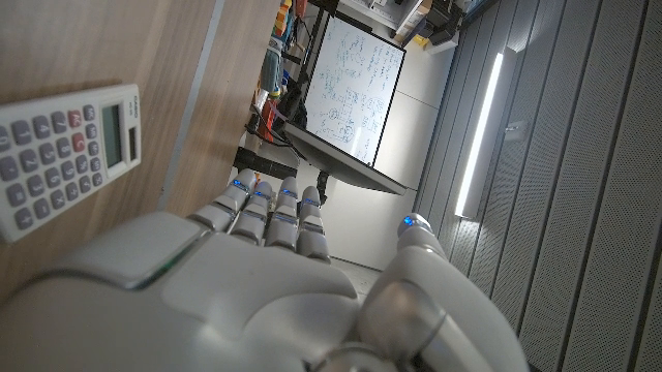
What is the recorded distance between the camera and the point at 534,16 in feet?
5.676

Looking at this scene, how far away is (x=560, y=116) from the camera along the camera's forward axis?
4.503 ft

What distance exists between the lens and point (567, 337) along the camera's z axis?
3.541ft

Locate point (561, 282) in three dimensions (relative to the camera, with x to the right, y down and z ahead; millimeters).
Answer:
(1182, 425, 1155)

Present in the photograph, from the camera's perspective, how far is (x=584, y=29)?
4.515 feet

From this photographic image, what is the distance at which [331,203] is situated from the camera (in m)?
2.349

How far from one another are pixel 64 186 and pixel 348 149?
6.671 feet

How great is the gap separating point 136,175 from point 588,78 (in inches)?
80.92

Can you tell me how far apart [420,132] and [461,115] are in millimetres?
407

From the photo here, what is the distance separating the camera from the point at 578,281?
3.594 ft

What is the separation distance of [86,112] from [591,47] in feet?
7.115

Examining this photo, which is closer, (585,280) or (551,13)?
(585,280)

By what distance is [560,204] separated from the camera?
4.107ft

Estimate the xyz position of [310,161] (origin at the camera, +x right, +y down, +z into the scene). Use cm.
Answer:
(-4.8, -8.5, 70.4)

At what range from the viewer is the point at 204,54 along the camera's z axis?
9.36 inches

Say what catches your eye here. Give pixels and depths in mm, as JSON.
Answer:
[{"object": "calculator", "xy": [67, 155], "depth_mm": 115}]

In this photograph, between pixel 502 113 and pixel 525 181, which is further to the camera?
pixel 502 113

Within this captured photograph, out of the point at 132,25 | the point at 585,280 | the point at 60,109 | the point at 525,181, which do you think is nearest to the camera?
the point at 60,109
